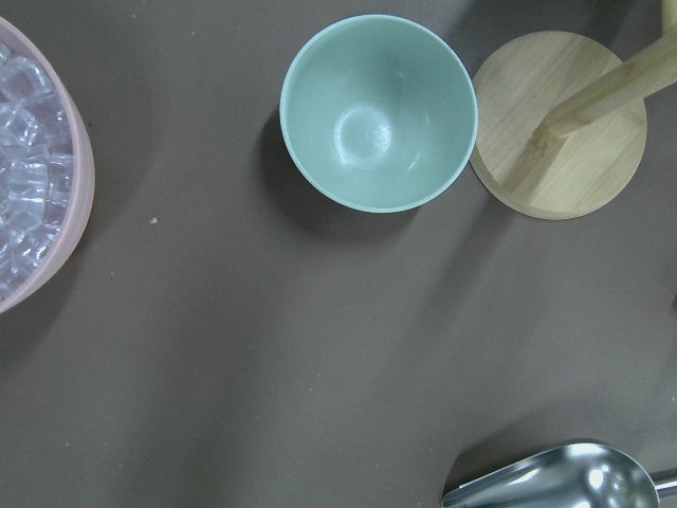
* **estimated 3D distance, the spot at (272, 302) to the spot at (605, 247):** 11 in
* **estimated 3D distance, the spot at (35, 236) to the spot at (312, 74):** 8 in
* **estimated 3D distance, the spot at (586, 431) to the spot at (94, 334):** 15 in
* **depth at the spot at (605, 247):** 16 in
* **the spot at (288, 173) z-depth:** 15 in
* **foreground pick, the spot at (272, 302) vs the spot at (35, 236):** the spot at (35, 236)
